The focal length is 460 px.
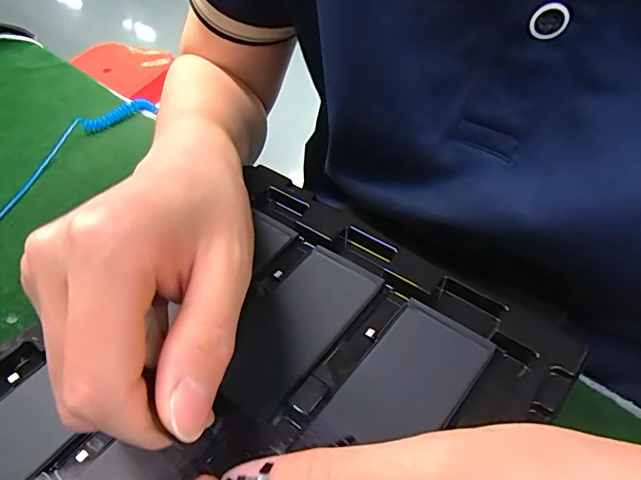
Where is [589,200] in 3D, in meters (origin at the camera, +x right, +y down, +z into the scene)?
(0.101, -0.014, 0.194)

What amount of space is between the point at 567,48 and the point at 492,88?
1.08 inches

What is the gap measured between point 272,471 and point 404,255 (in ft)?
0.50

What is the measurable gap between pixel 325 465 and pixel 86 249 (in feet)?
0.28

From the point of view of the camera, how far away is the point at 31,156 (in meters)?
0.40

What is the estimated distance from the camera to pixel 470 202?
0.22 meters

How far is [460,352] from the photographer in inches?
8.71

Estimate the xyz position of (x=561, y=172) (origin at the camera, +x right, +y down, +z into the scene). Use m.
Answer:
(0.091, -0.025, 0.196)

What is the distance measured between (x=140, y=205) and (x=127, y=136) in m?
0.34

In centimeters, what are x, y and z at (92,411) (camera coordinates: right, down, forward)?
(-5.8, 4.4, 10.9)

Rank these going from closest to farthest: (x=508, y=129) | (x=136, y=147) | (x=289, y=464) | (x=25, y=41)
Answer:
(x=289, y=464), (x=508, y=129), (x=136, y=147), (x=25, y=41)

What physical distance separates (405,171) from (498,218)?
0.05m

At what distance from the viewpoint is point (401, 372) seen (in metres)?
0.21

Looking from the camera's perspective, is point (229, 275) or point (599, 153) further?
point (599, 153)

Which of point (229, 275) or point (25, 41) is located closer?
point (229, 275)

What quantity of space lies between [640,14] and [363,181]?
121 mm

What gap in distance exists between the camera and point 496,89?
203mm

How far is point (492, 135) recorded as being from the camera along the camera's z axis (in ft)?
0.70

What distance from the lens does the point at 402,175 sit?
0.24m

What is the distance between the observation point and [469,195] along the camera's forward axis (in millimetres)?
223

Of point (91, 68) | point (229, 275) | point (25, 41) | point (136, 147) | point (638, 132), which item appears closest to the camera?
point (229, 275)

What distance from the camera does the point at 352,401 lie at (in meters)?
0.20
